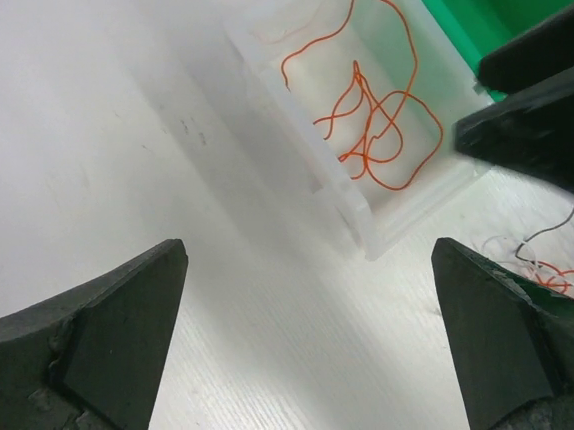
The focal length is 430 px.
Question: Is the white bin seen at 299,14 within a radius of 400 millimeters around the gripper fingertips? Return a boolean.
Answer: true

